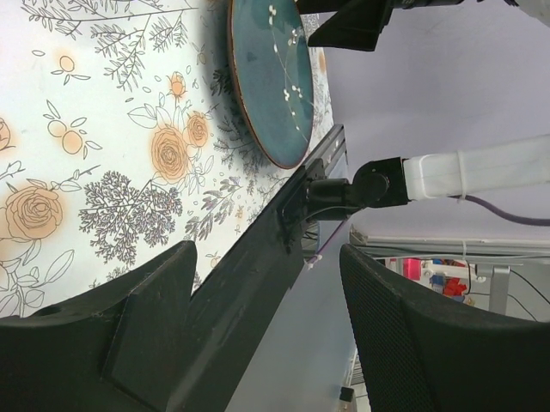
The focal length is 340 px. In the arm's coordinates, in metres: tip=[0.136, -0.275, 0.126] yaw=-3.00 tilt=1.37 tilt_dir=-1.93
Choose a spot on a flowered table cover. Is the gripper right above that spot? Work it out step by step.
Flowered table cover: pixel (131, 156)
Spot straight below the gripper: (94, 251)
Error right in the picture ≈ 0.019 m
Error up in the picture ≈ 0.061 m
Picture right, in the arm's axes = (cos(yaw), sin(yaw)) = (cos(-3.00), sin(-3.00)) = (-0.990, -0.141)
Picture up, in the arm's axes = (-sin(yaw), cos(yaw)) = (0.141, -0.990)
Move = error right × picture right + error up × picture up = 0.019 × (-0.990, -0.141) + 0.061 × (0.141, -0.990) = (-0.010, -0.063) m
Goal = tip + move = (0.136, -0.275) + (-0.010, -0.063) = (0.126, -0.338) m
Length of the move = √((-0.010)² + (-0.063)²) = 0.064 m
Lined up (within 0.02 m)? 0.064 ≥ 0.02, so no
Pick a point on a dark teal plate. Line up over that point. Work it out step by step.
Dark teal plate: pixel (270, 63)
Spot straight below the gripper: (94, 251)
Error right in the picture ≈ 0.193 m
Error up in the picture ≈ 0.222 m
Picture right, in the arm's axes = (cos(yaw), sin(yaw)) = (cos(-3.00), sin(-3.00)) = (-0.990, -0.141)
Picture up, in the arm's axes = (-sin(yaw), cos(yaw)) = (0.141, -0.990)
Move = error right × picture right + error up × picture up = 0.193 × (-0.990, -0.141) + 0.222 × (0.141, -0.990) = (-0.160, -0.247) m
Goal = tip + move = (0.136, -0.275) + (-0.160, -0.247) = (-0.024, -0.522) m
Length of the move = √((-0.160)² + (-0.247)²) = 0.294 m
Lined up before the move (within 0.02 m)? 0.294 ≥ 0.02, so no
